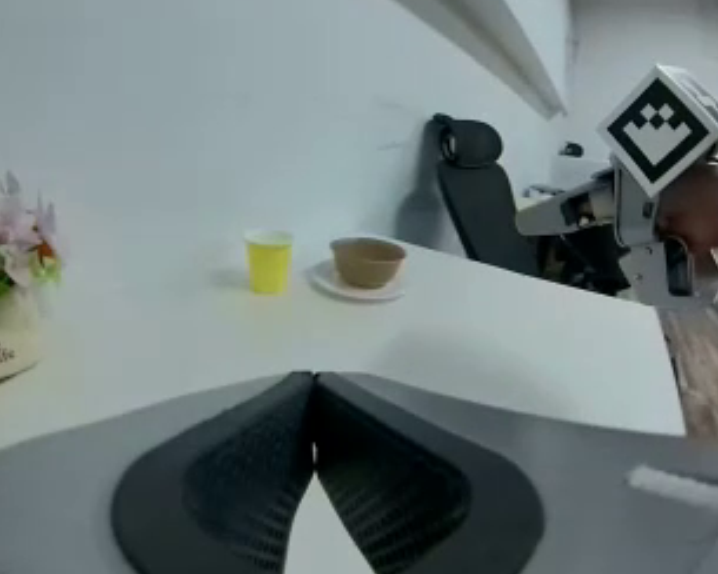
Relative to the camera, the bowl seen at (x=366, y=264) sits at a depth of 49.8 centimetres.
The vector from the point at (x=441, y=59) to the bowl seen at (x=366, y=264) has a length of 84.7 centimetres.
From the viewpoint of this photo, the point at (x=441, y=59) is 95.5 centimetres away.
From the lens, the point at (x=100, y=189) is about 34.9 centimetres away.
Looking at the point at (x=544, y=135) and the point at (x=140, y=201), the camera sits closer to the point at (x=140, y=201).
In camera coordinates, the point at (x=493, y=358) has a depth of 39.7 centimetres.
